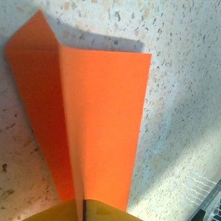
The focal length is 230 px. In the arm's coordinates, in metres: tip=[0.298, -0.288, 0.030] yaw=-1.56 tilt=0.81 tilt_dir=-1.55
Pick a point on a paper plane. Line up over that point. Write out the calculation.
Paper plane: at (98, 116)
Going straight down, the gripper lands at: (60, 193)
Offset right in the image ≈ 0.027 m
Offset up in the image ≈ 0.029 m
Image right, in the arm's axes = (cos(yaw), sin(yaw)) = (cos(-1.56), sin(-1.56)) = (0.011, -1.000)
Image up, in the arm's axes = (-sin(yaw), cos(yaw)) = (1.000, 0.011)
Move = offset right · image right + offset up · image up = 0.027 · (0.011, -1.000) + 0.029 · (1.000, 0.011) = (0.029, -0.027) m
Goal = tip + move = (0.298, -0.288) + (0.029, -0.027) = (0.327, -0.315) m
Length of the move = √(0.029² + (-0.027)²) = 0.040 m
Lined up already (within 0.02 m)? 0.040 ≥ 0.02, so no
